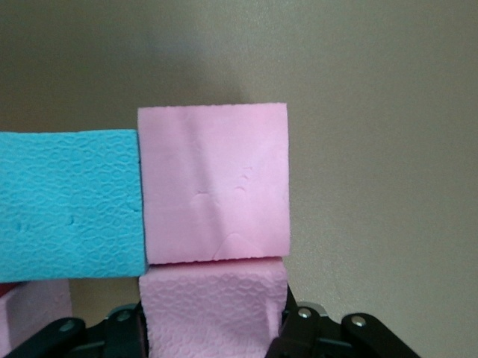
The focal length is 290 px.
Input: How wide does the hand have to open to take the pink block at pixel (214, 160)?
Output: roughly 2.3 in
